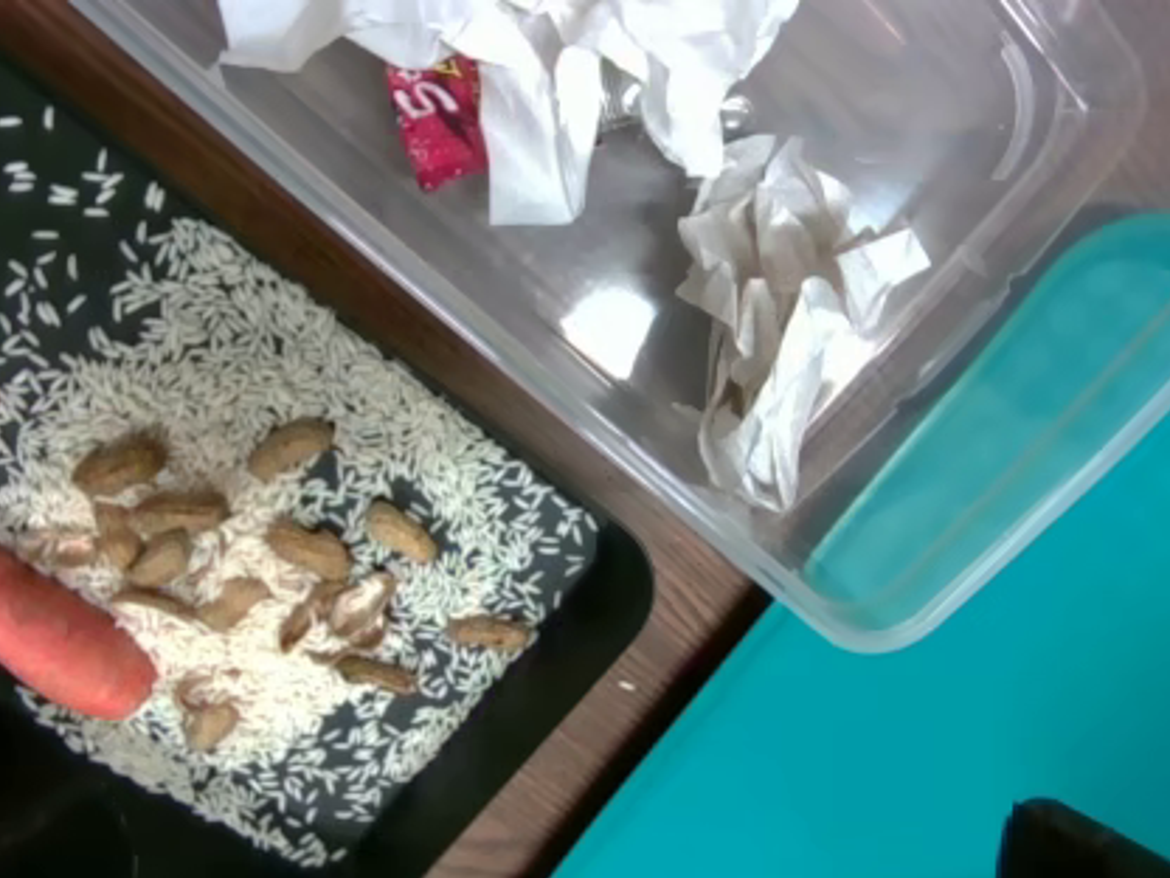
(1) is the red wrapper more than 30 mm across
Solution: No
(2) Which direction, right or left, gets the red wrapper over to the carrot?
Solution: Left
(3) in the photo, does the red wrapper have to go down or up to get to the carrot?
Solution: Down
